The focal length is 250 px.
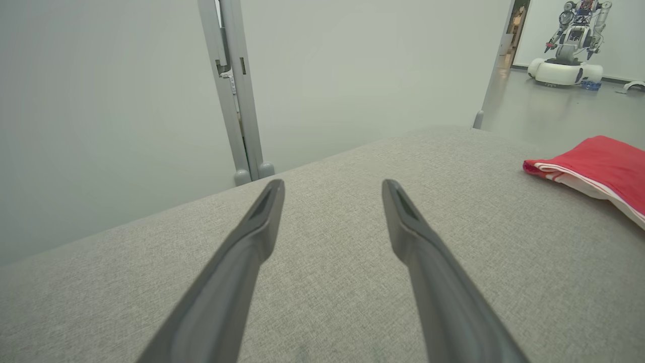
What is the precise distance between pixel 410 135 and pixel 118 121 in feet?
1.883

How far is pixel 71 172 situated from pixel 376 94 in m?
0.763

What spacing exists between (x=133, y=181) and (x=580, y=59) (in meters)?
3.834

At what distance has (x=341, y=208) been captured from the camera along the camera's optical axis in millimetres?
285

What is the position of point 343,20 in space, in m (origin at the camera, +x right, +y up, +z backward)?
(0.054, 0.382, -0.612)

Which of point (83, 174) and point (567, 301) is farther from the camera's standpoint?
point (83, 174)

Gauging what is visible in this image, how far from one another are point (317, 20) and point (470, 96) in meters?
0.775

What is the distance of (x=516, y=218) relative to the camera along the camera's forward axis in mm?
268

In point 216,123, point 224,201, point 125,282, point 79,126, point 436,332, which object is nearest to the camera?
point 436,332

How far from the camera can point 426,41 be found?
780 mm

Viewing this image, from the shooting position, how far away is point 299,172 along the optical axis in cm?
37.4

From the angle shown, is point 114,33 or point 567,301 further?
point 114,33

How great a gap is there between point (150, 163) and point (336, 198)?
1.436ft

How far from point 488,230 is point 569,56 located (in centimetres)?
342.9

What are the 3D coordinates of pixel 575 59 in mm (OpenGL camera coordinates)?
(2598, 1168, -2385)

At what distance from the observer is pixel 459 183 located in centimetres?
32.7

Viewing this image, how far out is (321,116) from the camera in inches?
27.56

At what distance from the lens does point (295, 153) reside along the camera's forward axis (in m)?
0.709

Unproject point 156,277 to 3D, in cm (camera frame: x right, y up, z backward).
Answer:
(-14.3, -9.1, -20.9)

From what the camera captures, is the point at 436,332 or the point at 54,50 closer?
the point at 436,332

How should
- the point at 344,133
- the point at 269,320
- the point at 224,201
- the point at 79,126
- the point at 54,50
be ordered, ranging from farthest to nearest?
the point at 344,133
the point at 79,126
the point at 54,50
the point at 224,201
the point at 269,320

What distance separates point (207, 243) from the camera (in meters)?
0.243

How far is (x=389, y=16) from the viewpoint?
0.676 metres
